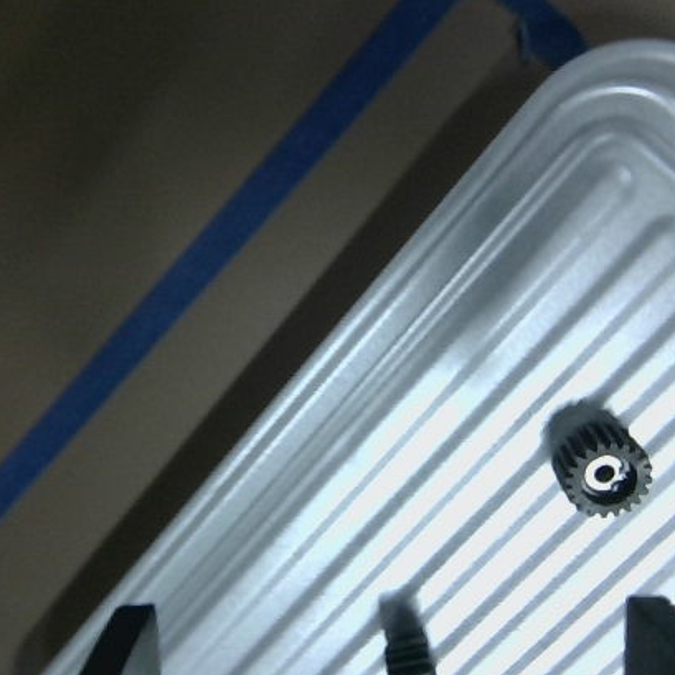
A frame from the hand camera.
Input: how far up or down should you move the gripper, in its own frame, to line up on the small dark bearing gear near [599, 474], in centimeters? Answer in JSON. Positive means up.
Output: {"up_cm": 2.0}
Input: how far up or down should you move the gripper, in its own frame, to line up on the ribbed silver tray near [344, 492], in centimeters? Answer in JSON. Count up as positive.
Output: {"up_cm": 1.2}
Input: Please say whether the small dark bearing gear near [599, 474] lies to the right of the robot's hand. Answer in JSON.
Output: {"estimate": true}
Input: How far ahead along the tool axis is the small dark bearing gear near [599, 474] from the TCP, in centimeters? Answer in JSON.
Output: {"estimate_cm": 3.9}
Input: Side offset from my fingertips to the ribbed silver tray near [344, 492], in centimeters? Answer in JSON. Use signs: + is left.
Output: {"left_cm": 0.8}
